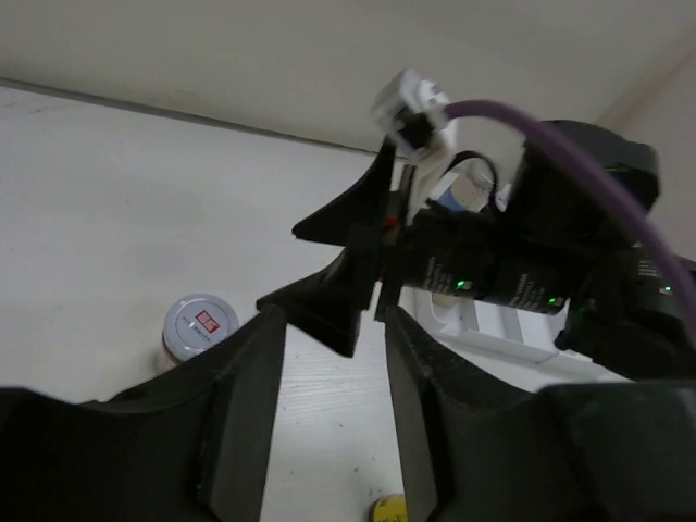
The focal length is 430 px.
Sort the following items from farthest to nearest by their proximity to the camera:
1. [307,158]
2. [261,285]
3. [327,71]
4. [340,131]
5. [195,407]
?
[340,131] > [307,158] > [327,71] > [261,285] > [195,407]

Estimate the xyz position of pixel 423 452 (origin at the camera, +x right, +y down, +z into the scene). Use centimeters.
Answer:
(1.4, 3.5, 8.0)

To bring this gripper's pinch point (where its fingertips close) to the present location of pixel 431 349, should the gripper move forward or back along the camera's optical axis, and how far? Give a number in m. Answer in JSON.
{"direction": "back", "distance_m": 0.050}

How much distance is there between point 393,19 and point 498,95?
0.262m

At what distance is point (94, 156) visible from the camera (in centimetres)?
51.0

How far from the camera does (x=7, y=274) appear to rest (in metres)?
0.400

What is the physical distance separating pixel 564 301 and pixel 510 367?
391 mm

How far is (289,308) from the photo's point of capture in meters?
0.288

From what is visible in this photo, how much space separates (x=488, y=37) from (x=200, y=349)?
599 mm

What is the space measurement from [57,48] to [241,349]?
59.4 cm

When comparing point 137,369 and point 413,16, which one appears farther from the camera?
point 413,16

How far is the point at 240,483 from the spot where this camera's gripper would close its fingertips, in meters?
0.067

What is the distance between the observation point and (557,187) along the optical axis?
0.718 ft

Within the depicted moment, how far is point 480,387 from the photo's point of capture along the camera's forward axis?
76 mm

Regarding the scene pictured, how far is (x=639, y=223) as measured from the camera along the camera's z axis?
18.7cm

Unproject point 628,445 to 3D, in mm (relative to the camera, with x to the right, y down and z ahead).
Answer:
(20, 13, 31)

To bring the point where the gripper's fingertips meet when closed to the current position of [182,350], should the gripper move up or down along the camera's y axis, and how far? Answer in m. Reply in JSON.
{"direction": "down", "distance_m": 0.051}

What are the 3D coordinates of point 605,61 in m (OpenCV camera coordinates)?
(0.440, -0.356, 0.728)

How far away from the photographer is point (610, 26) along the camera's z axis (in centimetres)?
66.7

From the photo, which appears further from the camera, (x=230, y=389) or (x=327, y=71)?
(x=327, y=71)

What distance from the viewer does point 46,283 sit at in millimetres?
411

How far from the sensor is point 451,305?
62.3cm

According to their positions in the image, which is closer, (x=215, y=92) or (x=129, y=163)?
(x=129, y=163)

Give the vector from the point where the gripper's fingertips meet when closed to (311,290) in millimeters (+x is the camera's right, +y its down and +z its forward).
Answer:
(-19, -1, 117)

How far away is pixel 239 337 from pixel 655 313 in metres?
0.225

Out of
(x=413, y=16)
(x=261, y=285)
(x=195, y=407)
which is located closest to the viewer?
(x=195, y=407)

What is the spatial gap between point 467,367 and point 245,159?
1.908 ft
